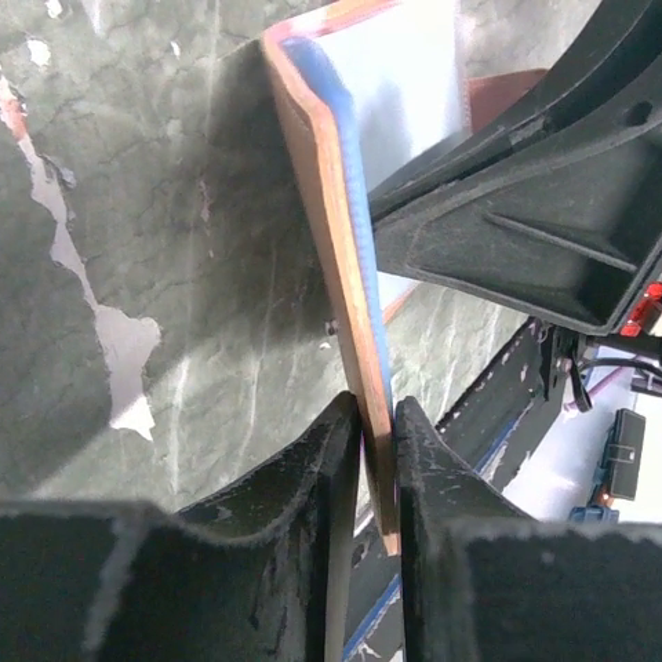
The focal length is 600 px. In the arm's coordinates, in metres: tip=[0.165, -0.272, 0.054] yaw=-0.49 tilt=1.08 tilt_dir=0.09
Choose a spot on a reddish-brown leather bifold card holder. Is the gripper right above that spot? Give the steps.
Reddish-brown leather bifold card holder: at (328, 208)
Where the gripper would land: (235, 357)
Gap right in the image ≈ -0.022 m (measured parallel to the ground, though from here the point appears right of the landing spot)
Gap up in the image ≈ 0.053 m
Image right, in the arm's axes = (cos(yaw), sin(yaw)) = (cos(-0.49), sin(-0.49)) = (0.882, -0.471)
Image up, in the arm's axes = (-sin(yaw), cos(yaw)) = (0.471, 0.882)
Move = gap right * image right + gap up * image up = -0.022 * (0.882, -0.471) + 0.053 * (0.471, 0.882) = (0.006, 0.057) m
Target = tip + move = (0.165, -0.272) + (0.006, 0.057) = (0.171, -0.215) m
Length of the move = sqrt(0.006^2 + 0.057^2) = 0.057 m
Lined up (within 0.02 m)? 0.057 >= 0.02, so no
